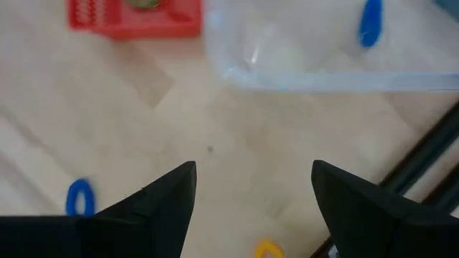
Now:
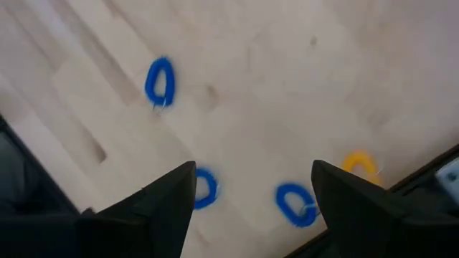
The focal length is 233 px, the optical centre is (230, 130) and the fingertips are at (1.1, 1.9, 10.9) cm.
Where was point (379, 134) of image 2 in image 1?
[279, 219]
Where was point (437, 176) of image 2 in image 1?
[329, 254]
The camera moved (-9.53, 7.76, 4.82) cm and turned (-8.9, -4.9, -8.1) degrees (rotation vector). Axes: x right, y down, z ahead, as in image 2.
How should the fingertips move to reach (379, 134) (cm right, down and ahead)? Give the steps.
In image 1: (279, 219)
Lens distortion: small
With the camera's turn undone = (279, 219) rotated by (8.9, 4.9, 8.1) degrees = (287, 188)
Disparity in x = 287 − 379 = -92 px
Pixels from centre = 287 − 230 = 57 px
Depth = (focal length × move right − pixels from centre × move ahead) ÷ disparity = (233 × (-9.53) − 57 × 4.82) ÷ (-92) = (-2220.49 − 274.74) ÷ (-92) = -2495.23 ÷ (-92) = 27.1 cm
Right of the camera ≈ 17.6 cm
Down from the camera ≈ 0.4 cm
From the fingertips = (right, down, depth) − fingertips = (17.6, 0.4, 27.1) − (1.1, 1.9, 10.9) = (16.5, -1.5, 16.2) cm
Between the fingers? no
